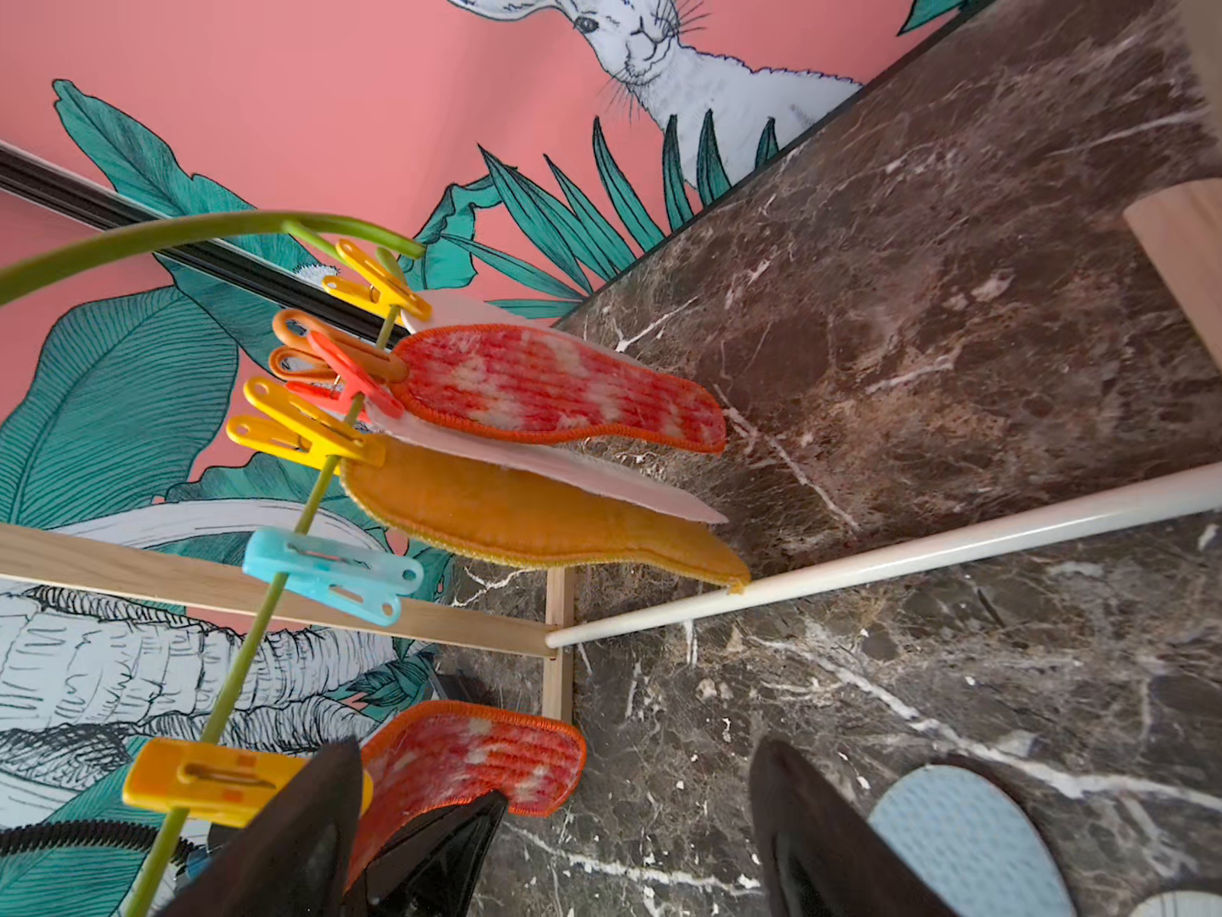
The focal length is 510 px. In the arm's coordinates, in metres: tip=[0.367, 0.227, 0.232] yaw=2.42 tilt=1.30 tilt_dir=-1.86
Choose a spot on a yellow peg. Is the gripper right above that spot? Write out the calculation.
Yellow peg: at (204, 782)
Going straight down, the gripper lands at: (1027, 812)
Error right in the picture ≈ -0.081 m
Error up in the picture ≈ 0.000 m
Picture right, in the arm's axes = (cos(yaw), sin(yaw)) = (cos(2.42), sin(2.42)) = (-0.751, 0.661)
Picture up, in the arm's axes = (-sin(yaw), cos(yaw)) = (-0.661, -0.751)
Move = error right · picture right + error up · picture up = -0.081 · (-0.751, 0.661) + 0.000 · (-0.661, -0.751) = (0.061, -0.054) m
Goal = tip + move = (0.367, 0.227) + (0.061, -0.054) = (0.428, 0.173) m
Length of the move = √(0.061² + (-0.054)²) = 0.081 m
Lined up (within 0.02 m)? 0.081 ≥ 0.02, so no
